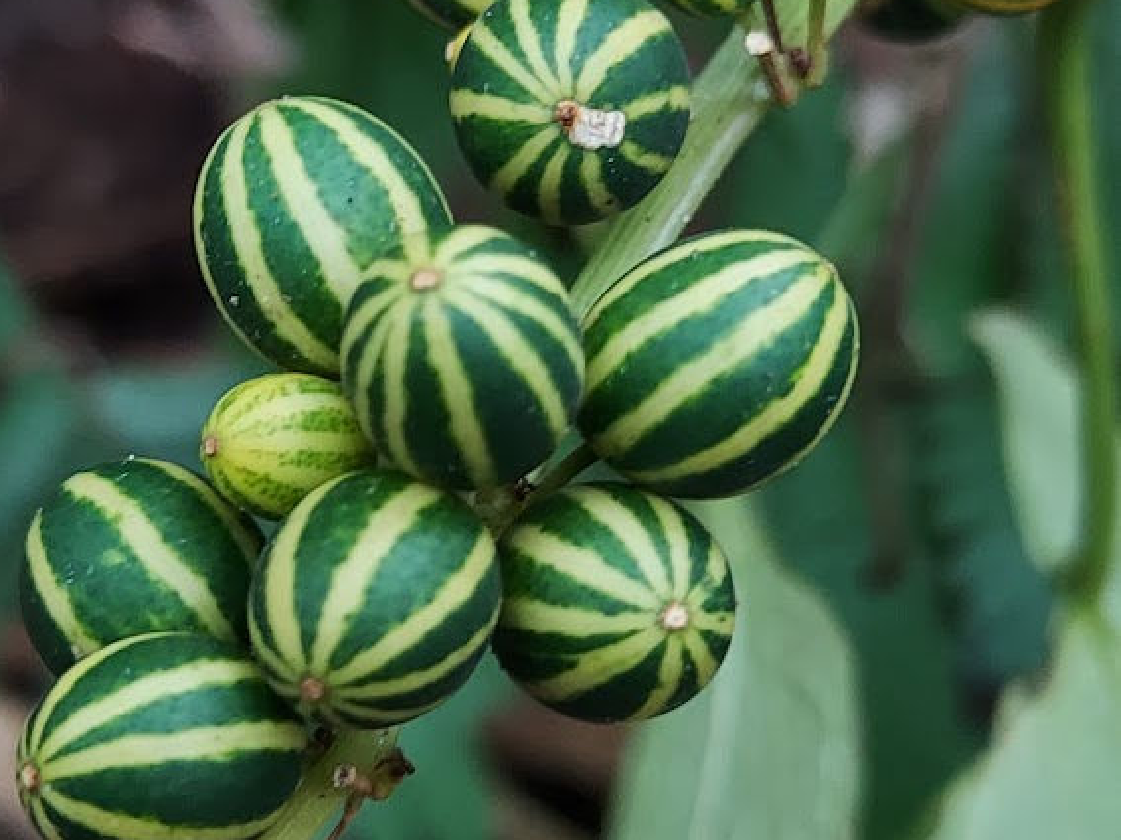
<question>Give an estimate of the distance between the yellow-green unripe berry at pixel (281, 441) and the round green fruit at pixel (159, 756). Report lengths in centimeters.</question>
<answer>roughly 1.7 cm</answer>
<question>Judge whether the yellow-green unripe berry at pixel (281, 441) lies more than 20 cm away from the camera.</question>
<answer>No.</answer>
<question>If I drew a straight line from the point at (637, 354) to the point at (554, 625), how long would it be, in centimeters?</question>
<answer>My estimate is 1.4 cm.</answer>
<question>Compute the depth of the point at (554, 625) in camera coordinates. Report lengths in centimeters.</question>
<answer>13.0 cm.</answer>
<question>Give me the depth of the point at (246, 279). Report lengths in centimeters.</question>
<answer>It's roughly 13.5 cm from the lens.</answer>
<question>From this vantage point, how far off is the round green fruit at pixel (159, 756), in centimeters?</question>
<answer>Around 12.6 cm.</answer>
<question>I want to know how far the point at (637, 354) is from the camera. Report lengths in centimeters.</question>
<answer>Somewhere near 13.1 cm.</answer>
